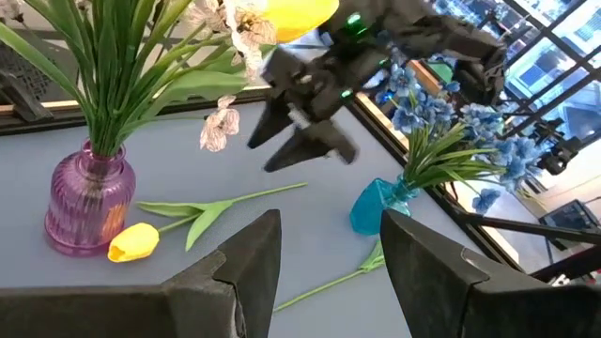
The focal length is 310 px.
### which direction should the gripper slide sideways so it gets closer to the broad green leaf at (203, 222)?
Left

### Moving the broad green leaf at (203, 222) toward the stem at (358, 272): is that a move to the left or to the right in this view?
Right

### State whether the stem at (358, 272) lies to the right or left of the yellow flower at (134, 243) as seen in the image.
Right

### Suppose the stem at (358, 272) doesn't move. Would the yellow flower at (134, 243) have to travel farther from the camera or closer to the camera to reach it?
Farther

